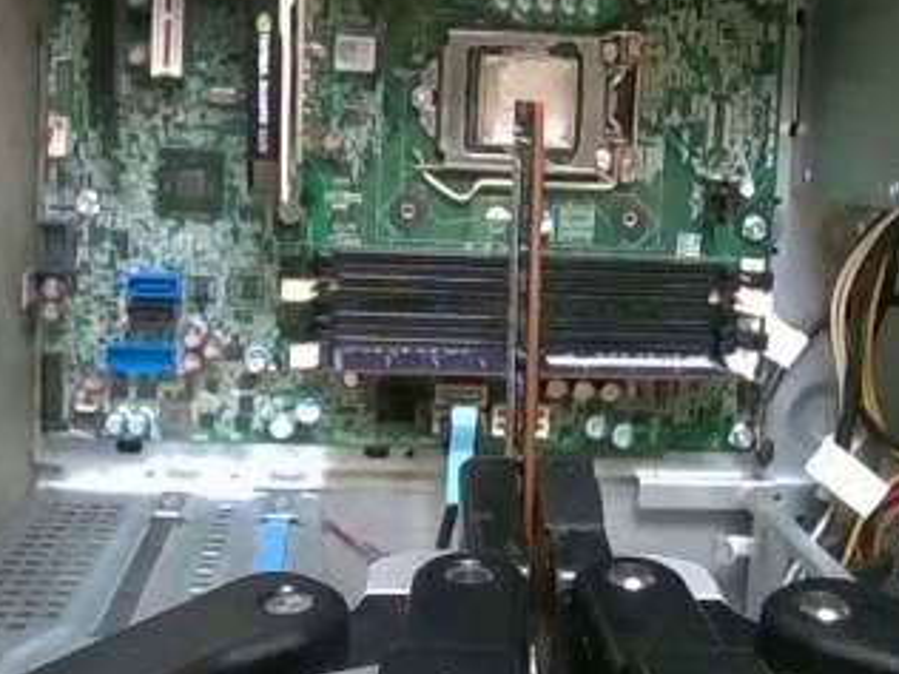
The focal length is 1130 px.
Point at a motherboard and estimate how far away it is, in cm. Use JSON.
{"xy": [285, 69], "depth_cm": 30.2}
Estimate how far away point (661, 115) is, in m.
0.382
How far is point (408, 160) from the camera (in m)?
0.377
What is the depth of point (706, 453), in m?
0.401
